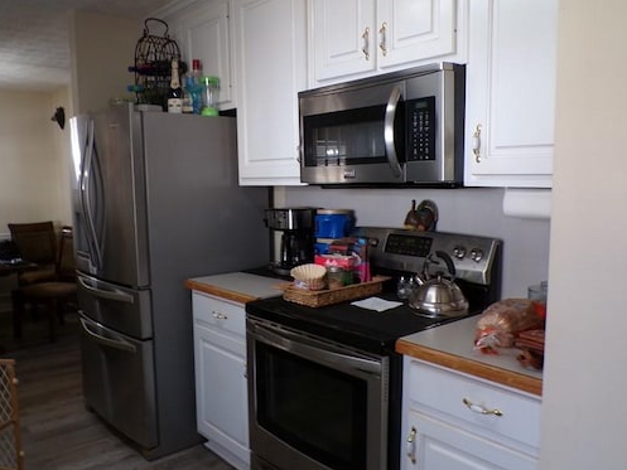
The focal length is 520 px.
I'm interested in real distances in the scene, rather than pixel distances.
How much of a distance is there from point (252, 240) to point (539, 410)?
6.02ft

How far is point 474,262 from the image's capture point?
74.2 inches

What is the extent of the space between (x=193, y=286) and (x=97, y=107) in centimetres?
144

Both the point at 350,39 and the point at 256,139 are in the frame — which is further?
the point at 256,139

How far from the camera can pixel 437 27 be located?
172 cm

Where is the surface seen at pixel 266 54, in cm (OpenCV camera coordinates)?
(-21, -82, 240)

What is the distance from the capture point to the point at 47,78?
4919 mm

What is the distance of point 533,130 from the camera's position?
1.51m

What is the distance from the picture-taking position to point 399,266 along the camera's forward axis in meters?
2.15

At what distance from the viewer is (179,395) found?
2.59 meters

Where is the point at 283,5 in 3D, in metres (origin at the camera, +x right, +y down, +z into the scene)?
(-0.13, -1.00, 2.29)

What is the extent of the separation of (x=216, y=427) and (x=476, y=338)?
1492mm

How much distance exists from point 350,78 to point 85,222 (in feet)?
5.24

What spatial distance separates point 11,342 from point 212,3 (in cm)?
341

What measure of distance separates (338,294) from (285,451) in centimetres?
60

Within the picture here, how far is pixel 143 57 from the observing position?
299 centimetres

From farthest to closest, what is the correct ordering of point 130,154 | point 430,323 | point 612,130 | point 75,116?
point 75,116 → point 130,154 → point 430,323 → point 612,130

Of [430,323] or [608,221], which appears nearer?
[608,221]

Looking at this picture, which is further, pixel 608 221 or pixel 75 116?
pixel 75 116

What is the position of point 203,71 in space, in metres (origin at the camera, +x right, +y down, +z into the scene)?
(-0.59, -0.88, 2.81)

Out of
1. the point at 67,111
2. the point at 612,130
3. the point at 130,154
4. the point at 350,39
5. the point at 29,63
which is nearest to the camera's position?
the point at 612,130

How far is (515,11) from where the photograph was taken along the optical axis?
1.53 m

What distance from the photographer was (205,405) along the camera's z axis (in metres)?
2.52
